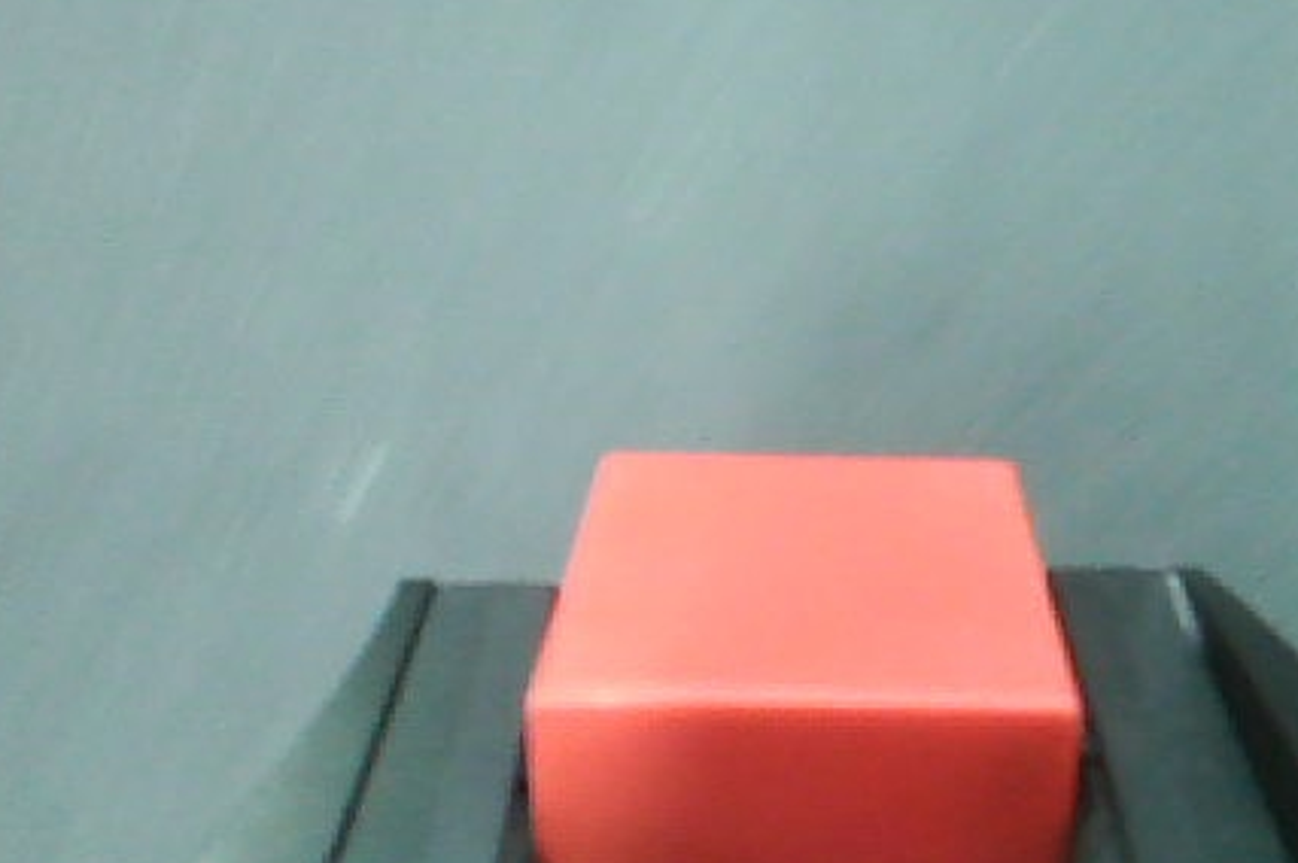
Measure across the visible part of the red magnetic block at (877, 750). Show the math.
Real size ≈ 3.3 cm
Edge pixels: (530, 750), (1077, 750)
Apparent size = 1077 - 530 = 547 px
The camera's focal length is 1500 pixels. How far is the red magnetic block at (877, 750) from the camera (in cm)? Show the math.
Distance from the camera = focal length × real size / apparent size = 1500 × 3.3 / 547 = 9.0 cm
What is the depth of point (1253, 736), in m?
0.091
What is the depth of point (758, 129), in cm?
27.4
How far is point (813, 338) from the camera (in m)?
0.256
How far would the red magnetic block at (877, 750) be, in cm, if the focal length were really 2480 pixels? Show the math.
Distance from the camera = focal length × real size / apparent size = 2480 × 3.3 / 547 = 15.0 cm
